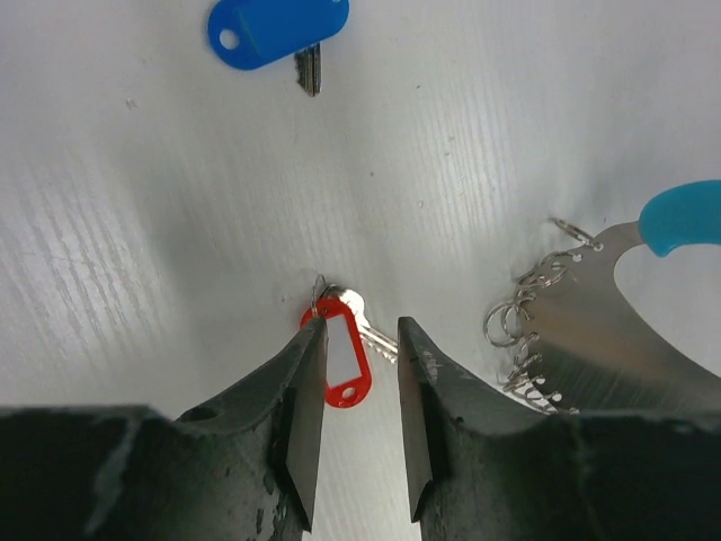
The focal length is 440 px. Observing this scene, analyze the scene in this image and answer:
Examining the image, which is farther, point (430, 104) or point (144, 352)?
point (430, 104)

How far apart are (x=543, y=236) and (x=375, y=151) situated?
0.094m

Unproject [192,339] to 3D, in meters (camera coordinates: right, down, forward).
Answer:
(-0.062, 0.025, 0.154)

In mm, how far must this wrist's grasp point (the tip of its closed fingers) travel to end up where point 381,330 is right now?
35

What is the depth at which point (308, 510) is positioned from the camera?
91 mm

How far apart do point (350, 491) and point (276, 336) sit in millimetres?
82

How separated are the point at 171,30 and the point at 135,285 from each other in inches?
3.20

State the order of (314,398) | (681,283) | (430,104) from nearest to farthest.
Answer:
(314,398)
(430,104)
(681,283)

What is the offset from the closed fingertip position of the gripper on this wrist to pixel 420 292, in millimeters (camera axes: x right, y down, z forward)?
(25, -10, 38)

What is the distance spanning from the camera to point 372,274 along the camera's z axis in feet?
0.579

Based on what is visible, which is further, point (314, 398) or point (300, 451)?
point (314, 398)

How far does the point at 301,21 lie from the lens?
0.145 meters

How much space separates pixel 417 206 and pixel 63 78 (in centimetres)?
12.4

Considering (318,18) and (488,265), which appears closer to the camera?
(318,18)

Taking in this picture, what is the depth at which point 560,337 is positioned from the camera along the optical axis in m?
0.193

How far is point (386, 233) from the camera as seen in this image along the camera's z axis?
0.576ft

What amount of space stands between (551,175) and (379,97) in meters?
0.092

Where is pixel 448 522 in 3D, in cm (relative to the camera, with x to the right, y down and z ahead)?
(1.3, 3.9, 6.7)

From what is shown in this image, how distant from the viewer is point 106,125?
13.3cm

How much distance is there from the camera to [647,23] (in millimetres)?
208

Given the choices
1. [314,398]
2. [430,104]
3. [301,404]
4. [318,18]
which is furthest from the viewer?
[430,104]

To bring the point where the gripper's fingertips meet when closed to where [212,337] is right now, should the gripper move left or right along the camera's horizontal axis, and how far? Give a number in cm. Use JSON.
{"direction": "left", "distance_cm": 5.3}

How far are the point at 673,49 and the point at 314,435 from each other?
0.820ft

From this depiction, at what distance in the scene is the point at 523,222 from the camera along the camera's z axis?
0.201m

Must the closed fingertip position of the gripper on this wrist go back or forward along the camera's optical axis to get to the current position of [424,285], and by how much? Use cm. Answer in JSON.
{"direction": "forward", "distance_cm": 3.8}

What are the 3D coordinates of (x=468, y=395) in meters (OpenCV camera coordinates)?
(0.019, 0.024, 0.083)

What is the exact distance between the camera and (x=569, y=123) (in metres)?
0.201
